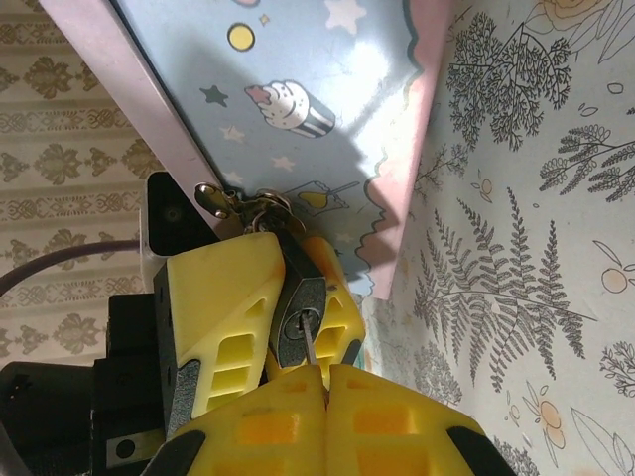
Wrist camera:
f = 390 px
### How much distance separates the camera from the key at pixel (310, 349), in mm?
107 mm.

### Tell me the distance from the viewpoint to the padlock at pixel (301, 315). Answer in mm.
103 mm.

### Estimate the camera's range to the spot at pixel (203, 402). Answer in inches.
4.2 in.

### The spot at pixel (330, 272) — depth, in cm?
10.7 cm.

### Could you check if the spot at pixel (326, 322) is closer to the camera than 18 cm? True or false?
True.

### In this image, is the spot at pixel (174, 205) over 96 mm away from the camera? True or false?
True.

